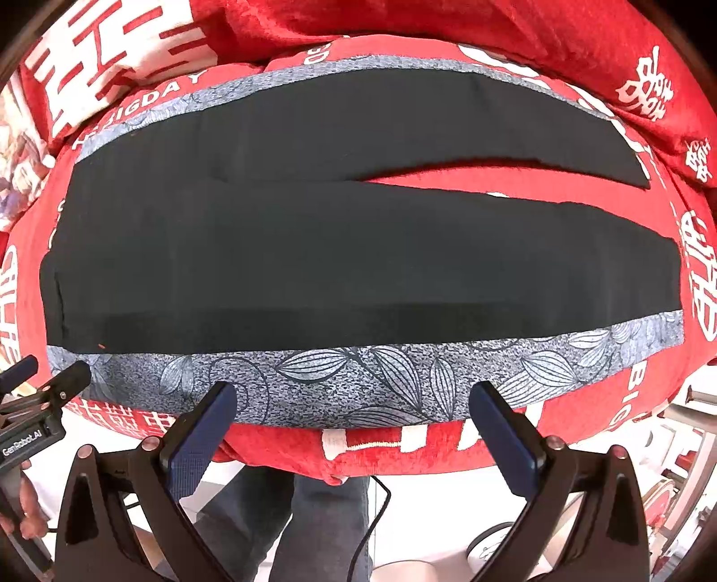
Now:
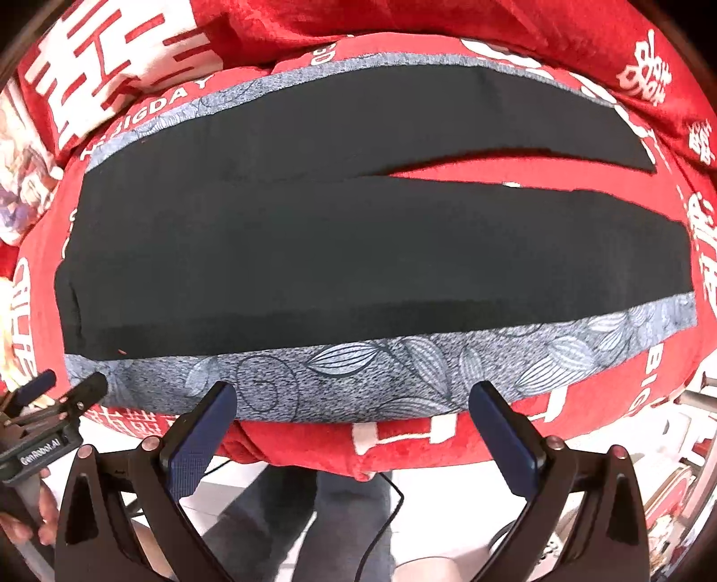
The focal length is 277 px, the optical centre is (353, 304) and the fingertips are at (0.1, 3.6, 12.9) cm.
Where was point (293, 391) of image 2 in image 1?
[263, 395]
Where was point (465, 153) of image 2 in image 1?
[451, 161]
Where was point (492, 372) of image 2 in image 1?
[465, 385]
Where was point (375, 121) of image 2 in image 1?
[363, 124]
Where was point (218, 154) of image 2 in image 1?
[204, 151]
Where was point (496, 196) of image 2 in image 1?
[483, 206]
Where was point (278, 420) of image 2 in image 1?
[249, 422]
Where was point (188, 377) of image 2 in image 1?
[163, 375]
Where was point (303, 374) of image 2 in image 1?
[273, 377]
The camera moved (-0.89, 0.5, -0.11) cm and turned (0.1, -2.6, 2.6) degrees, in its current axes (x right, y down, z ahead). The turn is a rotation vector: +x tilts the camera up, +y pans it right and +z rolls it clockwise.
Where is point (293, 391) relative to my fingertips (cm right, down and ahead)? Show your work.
In image 1: (263, 395)
Lens distortion: too large to triangulate
Estimated depth: about 16.4 cm
Right of the camera: about -3.7 cm
Down from the camera: about 5.5 cm
From the fingertips = (right, down, depth) - fingertips = (-3.7, 5.5, 16.4) - (0.1, 3.6, 12.9) = (-3.8, 1.9, 3.5) cm
Is that point where the fingertips would close? no
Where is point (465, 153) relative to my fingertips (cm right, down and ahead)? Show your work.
In image 1: (451, 161)
Lens distortion: too large to triangulate
Estimated depth: about 17.9 cm
Right of the camera: about 8.7 cm
Down from the camera: about -11.7 cm
From the fingertips = (right, down, depth) - fingertips = (8.7, -11.7, 17.9) - (0.1, 3.6, 12.9) = (8.6, -15.3, 5.0) cm
Is that point where the fingertips would close? no
